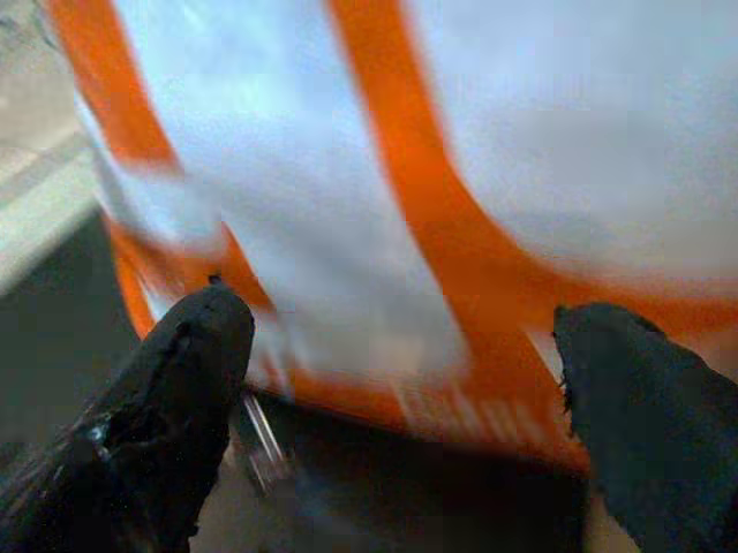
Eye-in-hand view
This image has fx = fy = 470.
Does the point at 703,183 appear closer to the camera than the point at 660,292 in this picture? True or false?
True.

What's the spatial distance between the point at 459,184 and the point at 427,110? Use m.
0.022

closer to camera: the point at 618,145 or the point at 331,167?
point at 618,145

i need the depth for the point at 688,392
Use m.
0.067

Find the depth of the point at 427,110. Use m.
0.115

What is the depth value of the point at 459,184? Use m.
0.125

